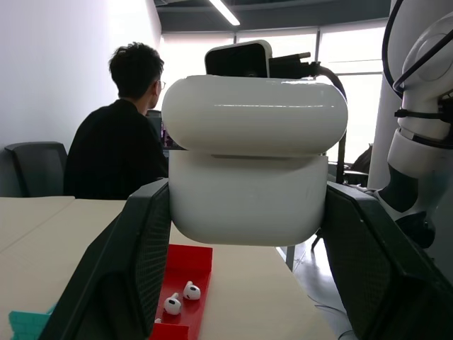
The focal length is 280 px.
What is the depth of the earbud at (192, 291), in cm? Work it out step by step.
Actual size ≈ 1.8 cm
Endpoints: (192, 282), (192, 299)
Apparent size = 299 - 282 = 17 px
Depth = focal length · actual size / apparent size = 280 · 1.8 / 17 = 29.6 cm
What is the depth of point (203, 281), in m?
0.347
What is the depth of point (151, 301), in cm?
7.1
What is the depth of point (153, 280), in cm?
7.2
